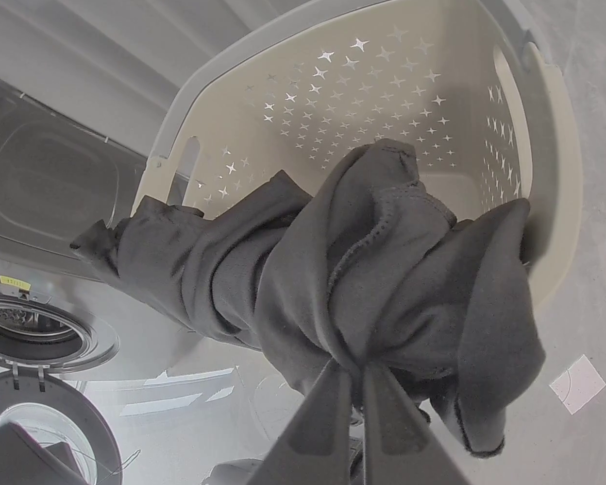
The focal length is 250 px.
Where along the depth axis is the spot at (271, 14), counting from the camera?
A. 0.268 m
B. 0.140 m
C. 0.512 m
C
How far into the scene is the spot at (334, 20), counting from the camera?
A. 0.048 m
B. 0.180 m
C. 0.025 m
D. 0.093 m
B
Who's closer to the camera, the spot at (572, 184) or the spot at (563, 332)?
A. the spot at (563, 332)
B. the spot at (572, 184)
B
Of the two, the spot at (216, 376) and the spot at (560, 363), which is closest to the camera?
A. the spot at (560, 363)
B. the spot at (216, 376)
A
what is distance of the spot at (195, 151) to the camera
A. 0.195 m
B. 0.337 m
B
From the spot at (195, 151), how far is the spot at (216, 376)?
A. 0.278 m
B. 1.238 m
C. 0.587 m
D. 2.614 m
C
